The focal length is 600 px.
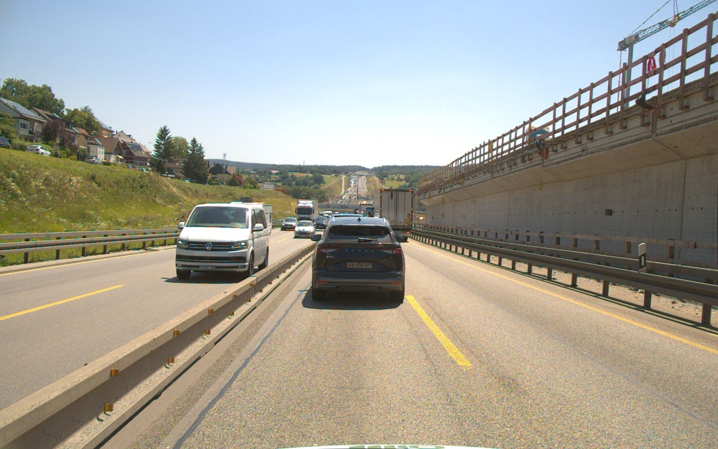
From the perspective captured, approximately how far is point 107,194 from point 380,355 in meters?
69.7

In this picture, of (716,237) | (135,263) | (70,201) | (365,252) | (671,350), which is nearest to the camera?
(671,350)

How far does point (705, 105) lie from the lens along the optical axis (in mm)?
14816

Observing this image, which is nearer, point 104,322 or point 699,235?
point 104,322

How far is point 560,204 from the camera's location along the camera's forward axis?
28.2 m

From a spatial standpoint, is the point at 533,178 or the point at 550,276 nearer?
the point at 550,276

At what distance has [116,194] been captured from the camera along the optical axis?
236 feet

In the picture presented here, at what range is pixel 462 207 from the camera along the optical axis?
53363 millimetres

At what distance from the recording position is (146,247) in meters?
29.7

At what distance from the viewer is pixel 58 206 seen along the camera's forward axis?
157ft

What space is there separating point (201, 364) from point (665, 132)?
14794 millimetres

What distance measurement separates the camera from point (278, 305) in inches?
437

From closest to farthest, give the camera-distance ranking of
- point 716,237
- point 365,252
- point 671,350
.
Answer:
point 671,350 → point 365,252 → point 716,237

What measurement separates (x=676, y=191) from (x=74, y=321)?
16342 mm

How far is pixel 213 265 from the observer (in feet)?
51.0

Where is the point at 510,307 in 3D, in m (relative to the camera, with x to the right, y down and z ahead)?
(2.75, 1.55, 11.38)

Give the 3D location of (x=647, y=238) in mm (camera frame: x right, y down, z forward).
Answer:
(7731, 470, 16529)

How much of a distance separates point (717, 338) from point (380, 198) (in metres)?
39.1

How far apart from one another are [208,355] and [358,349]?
1770 millimetres

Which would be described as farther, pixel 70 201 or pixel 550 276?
pixel 70 201

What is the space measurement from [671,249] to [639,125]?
364cm

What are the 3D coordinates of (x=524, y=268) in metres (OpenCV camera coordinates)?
(5.73, 1.65, 21.75)

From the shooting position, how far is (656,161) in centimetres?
1890
